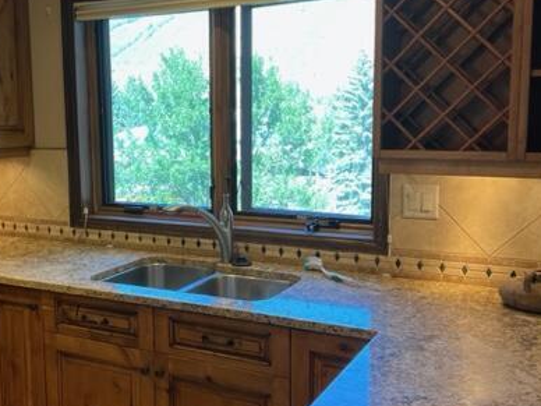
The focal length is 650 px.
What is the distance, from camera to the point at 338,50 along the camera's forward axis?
2.63 meters

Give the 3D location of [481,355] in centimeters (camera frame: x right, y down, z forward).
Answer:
(54, 39, 173)

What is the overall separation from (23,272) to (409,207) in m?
1.52

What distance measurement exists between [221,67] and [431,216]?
1073 mm

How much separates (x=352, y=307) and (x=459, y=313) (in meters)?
0.32

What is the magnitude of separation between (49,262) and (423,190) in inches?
60.7

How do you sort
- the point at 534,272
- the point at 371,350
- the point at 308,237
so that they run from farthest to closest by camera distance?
the point at 308,237, the point at 534,272, the point at 371,350

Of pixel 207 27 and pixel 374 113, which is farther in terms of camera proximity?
pixel 207 27

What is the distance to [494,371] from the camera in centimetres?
163

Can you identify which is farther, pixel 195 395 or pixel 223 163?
pixel 223 163

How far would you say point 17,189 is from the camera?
3.25 metres

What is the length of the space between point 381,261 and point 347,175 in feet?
1.24

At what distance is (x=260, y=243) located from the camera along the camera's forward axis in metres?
2.74

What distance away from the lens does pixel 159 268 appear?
2804mm

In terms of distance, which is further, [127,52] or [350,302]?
[127,52]

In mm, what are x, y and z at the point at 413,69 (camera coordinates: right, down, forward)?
(461, -436, 2188)

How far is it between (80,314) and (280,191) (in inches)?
38.9

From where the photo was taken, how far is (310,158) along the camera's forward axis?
2.74m

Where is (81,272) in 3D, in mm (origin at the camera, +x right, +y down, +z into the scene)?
(-751, 278, 2538)

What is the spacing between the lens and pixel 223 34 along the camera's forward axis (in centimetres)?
278

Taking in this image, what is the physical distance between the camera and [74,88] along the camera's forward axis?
3044 mm

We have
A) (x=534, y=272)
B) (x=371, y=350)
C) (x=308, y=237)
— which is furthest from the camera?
(x=308, y=237)

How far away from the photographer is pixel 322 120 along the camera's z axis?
8.82 ft
